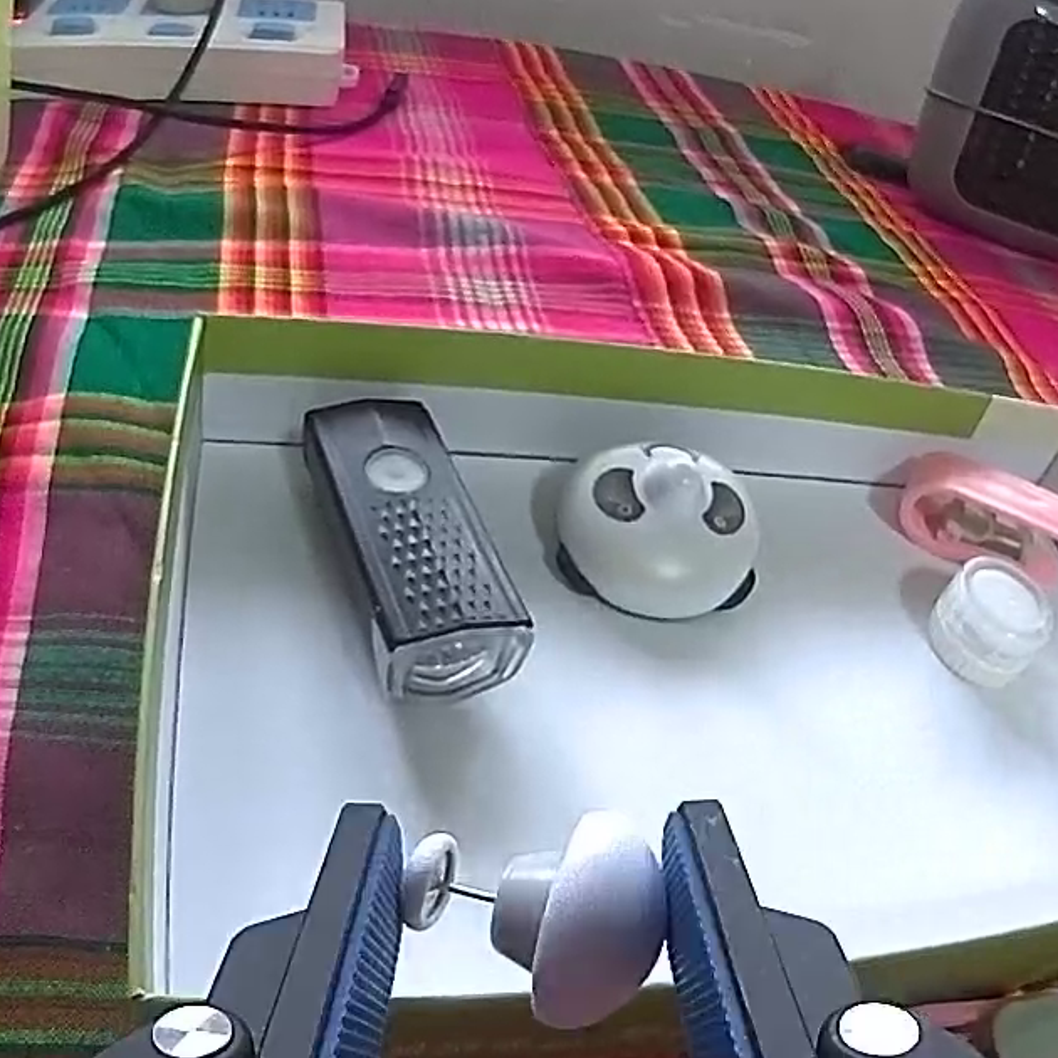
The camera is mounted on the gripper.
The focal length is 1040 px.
Question: Scanning this photo from top to bottom, which of the thin pin or the white panda-face dome do you reach last?
Answer: The thin pin.

Question: To move the pink case located at (981, 504) farther from the middle of the picture, which way would it have to go, right or left?
Answer: Right.

Question: If the camera moved only as far as the white panda-face dome is away, would it still fall short of the thin pin?
Answer: No.

